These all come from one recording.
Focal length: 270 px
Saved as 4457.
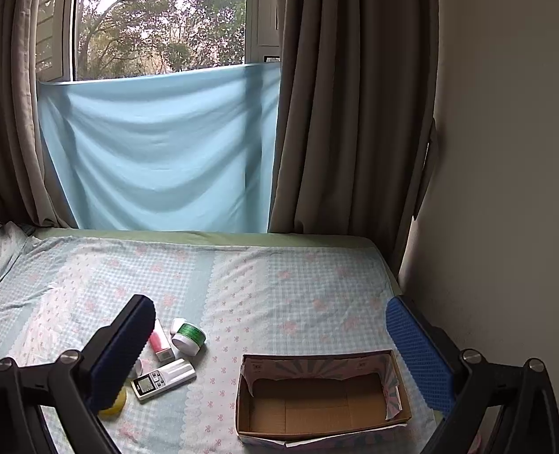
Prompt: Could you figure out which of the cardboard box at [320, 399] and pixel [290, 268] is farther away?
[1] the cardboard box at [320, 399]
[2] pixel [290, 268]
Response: 2

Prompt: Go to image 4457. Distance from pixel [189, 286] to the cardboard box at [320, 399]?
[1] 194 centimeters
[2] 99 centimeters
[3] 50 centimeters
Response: 3

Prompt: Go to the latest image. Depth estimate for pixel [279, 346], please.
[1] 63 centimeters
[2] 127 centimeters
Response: 1

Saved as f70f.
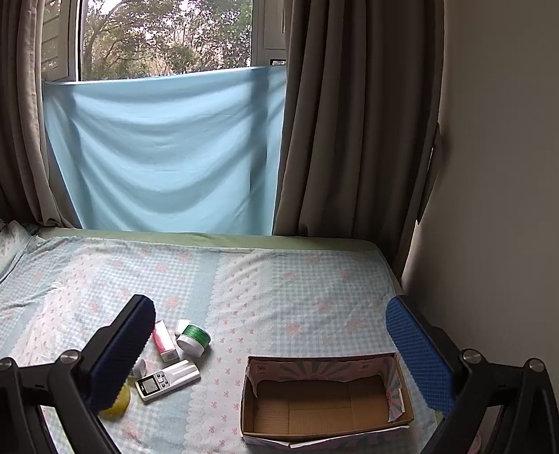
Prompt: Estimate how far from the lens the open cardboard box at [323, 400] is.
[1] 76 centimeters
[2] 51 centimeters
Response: 2

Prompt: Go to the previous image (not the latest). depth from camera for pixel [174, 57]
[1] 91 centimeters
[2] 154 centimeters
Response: 1

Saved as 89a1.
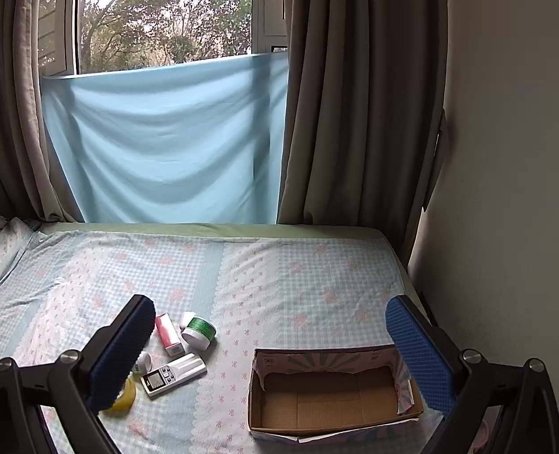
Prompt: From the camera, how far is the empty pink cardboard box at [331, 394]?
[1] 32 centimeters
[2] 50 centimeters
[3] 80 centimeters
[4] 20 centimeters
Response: 2

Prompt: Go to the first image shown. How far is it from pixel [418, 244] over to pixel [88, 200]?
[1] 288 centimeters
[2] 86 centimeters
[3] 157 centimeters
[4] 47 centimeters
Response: 3

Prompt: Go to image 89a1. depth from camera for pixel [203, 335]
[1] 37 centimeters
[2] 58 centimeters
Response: 2

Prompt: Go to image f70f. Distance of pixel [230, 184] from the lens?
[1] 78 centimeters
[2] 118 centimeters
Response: 2

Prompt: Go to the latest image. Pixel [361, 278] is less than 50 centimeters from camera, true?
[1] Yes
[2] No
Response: 2

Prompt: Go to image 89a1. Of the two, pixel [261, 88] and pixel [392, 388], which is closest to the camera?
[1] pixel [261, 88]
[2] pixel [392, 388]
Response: 2

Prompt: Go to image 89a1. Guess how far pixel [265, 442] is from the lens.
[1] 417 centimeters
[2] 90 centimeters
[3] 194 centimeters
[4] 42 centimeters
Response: 4

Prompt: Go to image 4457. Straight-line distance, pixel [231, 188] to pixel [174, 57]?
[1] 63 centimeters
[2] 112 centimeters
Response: 1

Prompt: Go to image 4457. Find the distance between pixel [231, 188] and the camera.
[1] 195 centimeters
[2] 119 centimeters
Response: 2

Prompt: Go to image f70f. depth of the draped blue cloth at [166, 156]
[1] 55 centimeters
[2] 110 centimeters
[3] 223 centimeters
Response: 2

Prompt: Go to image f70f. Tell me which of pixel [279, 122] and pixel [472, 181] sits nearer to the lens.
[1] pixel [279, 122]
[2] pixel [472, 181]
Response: 2

